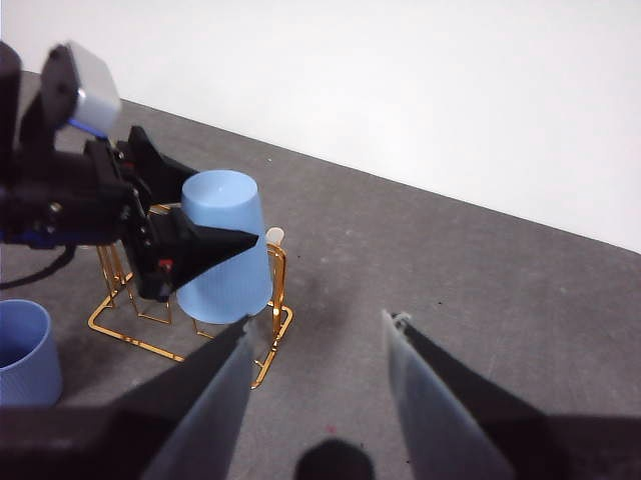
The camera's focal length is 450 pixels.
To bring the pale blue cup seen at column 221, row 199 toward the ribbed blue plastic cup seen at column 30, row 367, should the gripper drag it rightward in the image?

no

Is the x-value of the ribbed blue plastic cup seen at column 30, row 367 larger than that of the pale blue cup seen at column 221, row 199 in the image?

no

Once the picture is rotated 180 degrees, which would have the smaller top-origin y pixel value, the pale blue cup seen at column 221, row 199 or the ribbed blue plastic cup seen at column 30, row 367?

the ribbed blue plastic cup

